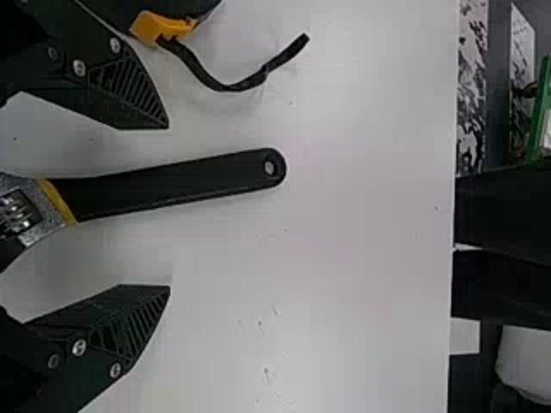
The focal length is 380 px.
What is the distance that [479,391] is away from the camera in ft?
5.89

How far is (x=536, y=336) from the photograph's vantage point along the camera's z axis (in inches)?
71.00

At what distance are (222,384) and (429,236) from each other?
0.764 ft

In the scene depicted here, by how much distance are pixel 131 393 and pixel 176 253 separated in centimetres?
7.2

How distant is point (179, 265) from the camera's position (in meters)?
0.21

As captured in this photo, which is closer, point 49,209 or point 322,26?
point 49,209

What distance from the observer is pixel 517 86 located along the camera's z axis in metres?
2.39

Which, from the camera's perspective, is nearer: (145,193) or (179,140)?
(145,193)

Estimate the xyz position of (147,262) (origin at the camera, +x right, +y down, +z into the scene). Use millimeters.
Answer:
(-66, 29, 197)

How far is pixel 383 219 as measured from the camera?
12.24 inches

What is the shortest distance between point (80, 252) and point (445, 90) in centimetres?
36.8

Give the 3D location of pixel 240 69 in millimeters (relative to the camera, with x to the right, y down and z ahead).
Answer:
(-22, -87, 239)

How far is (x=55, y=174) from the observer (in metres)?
0.18

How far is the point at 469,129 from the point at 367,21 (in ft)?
6.26

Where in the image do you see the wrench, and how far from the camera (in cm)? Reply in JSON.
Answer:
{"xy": [174, 184], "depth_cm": 19.9}

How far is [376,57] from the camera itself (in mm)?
321

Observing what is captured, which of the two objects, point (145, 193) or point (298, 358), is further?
point (298, 358)

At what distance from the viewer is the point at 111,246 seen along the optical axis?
188mm
